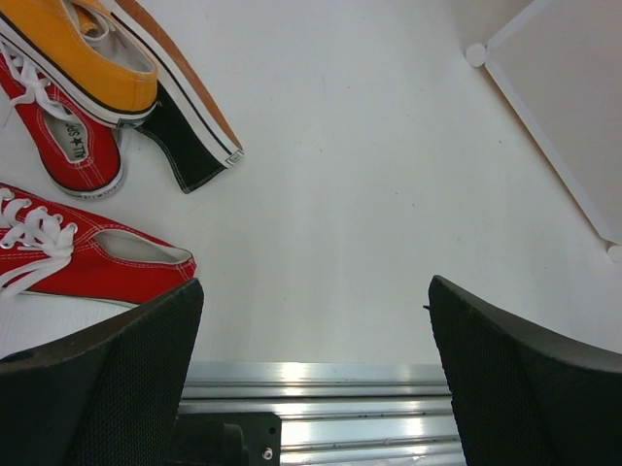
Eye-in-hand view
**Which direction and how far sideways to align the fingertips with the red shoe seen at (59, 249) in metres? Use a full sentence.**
Measured sideways from the fingers, the position of the red shoe seen at (59, 249) is 0.210m left.

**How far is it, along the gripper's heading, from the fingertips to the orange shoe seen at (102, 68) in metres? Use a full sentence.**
Only counting the approach direction, the orange shoe seen at (102, 68) is forward of the fingertip plane by 0.223m.

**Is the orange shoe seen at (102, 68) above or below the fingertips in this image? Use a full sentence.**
The orange shoe seen at (102, 68) appears above the fingertips in the image.

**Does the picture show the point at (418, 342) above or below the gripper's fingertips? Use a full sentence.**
In the picture, the point at (418, 342) is below the gripper's fingertips.

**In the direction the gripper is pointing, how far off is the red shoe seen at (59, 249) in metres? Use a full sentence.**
The approach depth from the fingertips to the red shoe seen at (59, 249) is about 0.108m.

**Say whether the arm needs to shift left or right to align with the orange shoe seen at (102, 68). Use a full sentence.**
The lateral correction needed for the orange shoe seen at (102, 68) is to the left.

